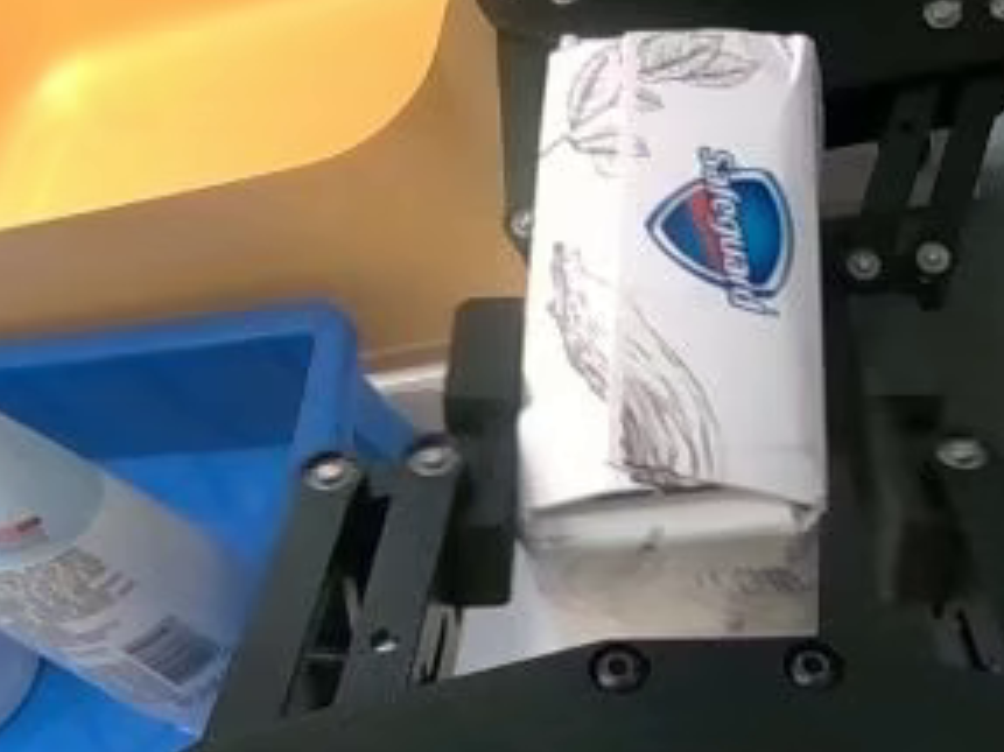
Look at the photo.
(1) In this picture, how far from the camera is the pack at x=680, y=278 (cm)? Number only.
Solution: 15.0
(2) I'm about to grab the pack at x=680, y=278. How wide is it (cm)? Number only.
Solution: 3.2
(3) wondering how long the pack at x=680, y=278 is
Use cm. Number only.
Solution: 6.6
